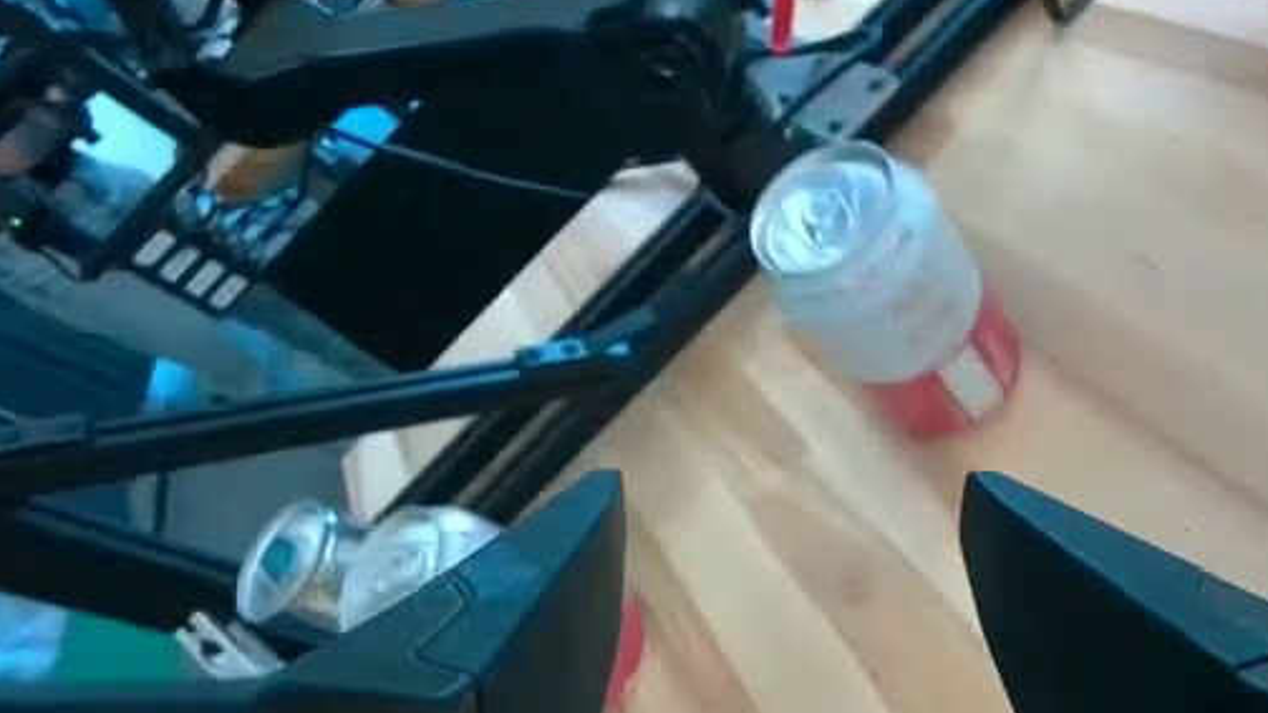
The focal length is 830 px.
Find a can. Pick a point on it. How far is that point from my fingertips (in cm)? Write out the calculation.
Where the fingertips would meet: pixel (817, 516), depth ≈ 10.9 cm
Can: pixel (883, 296), depth ≈ 26.8 cm
Forward = object depth − fingertip depth = 26.8 − 10.9 = 15.9 cm
Right of the fingertips ≈ 3.7 cm
Down from the fingertips ≈ -4.5 cm
Straight-line distance = √(forward² + right² + down²) = √(15.9² + 3.7² + (-4.5)²) = 16.9 cm
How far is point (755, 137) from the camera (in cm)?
42.3
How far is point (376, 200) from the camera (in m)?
1.38
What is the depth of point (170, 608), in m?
0.40
